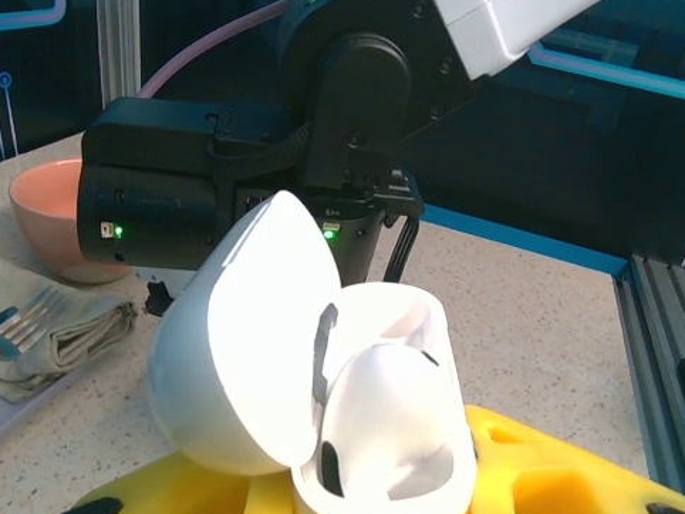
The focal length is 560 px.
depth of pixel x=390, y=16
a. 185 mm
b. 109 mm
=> a
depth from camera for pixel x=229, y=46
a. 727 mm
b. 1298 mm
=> a
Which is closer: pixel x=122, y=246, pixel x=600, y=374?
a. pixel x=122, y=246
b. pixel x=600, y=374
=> a
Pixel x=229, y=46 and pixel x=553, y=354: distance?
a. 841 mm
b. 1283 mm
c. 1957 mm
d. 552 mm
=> d
